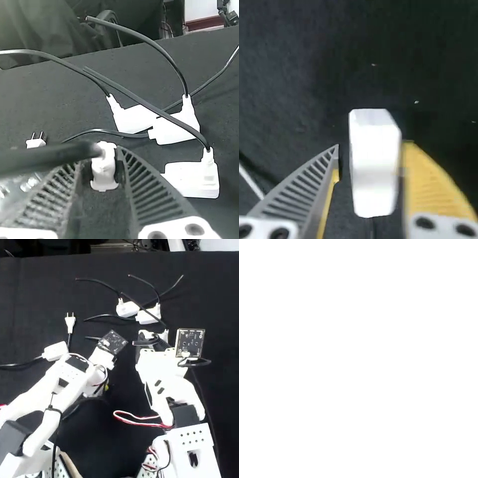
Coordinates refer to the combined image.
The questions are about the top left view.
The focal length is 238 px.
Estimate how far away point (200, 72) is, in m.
0.33
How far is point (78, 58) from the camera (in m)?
0.44
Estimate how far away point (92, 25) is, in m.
0.67
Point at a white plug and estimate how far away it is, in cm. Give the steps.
Position in the image: (102, 167)
Opposite edges: (91, 166), (115, 166)
Size in the image = 115 − 91 = 24 px
Physical size ≈ 1.2 cm
Distance = focal length × physical size ÷ size in the image = 238 × 1.2 ÷ 24 = 11.9 cm
